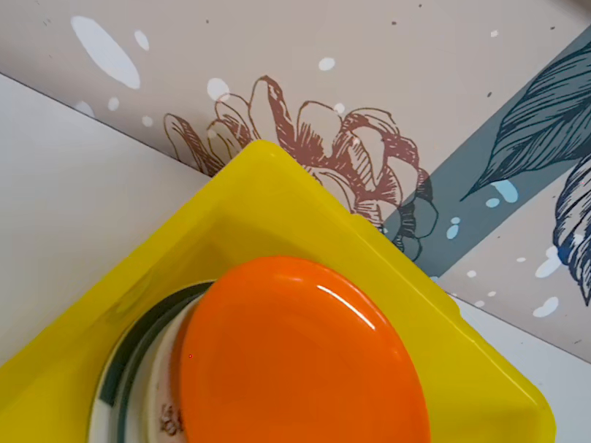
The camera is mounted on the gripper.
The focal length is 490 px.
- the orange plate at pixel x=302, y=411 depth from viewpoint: 261 mm.
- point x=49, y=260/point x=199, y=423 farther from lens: Point x=49, y=260.
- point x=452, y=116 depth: 410 mm.
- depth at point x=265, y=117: 407 mm.
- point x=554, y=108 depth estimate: 405 mm.
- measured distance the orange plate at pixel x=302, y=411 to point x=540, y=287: 358 mm.
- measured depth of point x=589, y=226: 484 mm.
